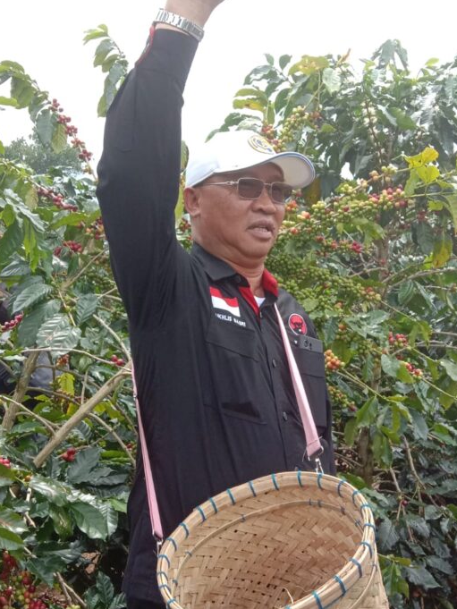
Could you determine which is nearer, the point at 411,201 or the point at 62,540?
the point at 62,540

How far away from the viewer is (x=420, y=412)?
9.01 ft

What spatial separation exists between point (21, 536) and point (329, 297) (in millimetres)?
1216

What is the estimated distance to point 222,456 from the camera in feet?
4.97

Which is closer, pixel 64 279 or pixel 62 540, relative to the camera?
pixel 62 540

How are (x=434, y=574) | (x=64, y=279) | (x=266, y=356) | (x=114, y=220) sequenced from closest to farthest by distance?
1. (x=114, y=220)
2. (x=266, y=356)
3. (x=64, y=279)
4. (x=434, y=574)

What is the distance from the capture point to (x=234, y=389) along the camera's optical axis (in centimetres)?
153

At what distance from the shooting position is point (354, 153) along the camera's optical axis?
3133 millimetres

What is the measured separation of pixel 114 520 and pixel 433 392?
4.55 ft

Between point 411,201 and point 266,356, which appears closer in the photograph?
point 266,356

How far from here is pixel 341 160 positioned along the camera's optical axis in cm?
313

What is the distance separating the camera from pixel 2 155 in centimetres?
205

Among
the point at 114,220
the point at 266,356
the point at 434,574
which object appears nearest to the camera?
the point at 114,220

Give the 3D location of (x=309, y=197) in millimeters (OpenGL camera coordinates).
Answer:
(338, 446, -3049)

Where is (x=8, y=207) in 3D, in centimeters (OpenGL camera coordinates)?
(-55, 24, -182)

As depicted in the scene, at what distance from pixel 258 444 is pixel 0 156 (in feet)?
3.66

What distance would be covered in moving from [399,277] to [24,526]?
79.3 inches

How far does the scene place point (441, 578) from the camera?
291 centimetres

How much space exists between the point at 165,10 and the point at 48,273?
0.83m

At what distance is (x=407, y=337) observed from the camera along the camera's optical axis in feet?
8.82

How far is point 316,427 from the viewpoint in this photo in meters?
1.73

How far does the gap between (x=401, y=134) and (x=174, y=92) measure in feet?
6.48

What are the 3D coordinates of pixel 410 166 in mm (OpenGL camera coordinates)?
(651, 491, -2619)
